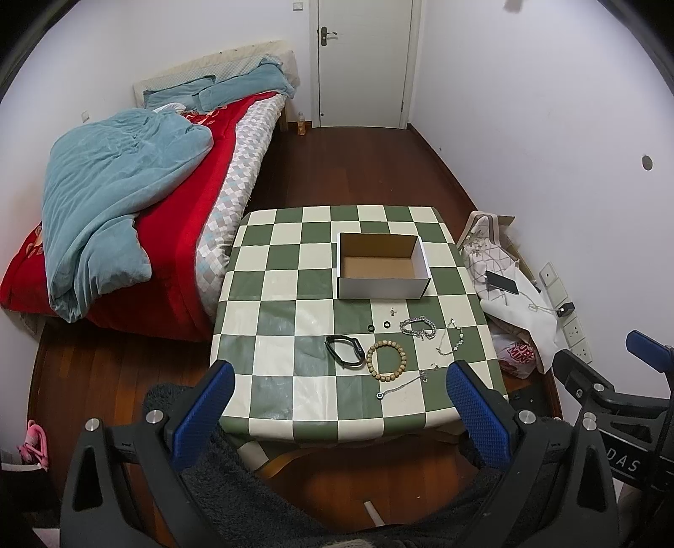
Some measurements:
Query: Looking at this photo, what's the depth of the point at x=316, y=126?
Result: 84.9 inches.
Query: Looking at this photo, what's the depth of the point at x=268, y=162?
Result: 67.9 inches.
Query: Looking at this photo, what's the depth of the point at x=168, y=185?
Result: 25.5 inches.
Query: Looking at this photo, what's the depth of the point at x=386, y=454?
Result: 27.1 inches.
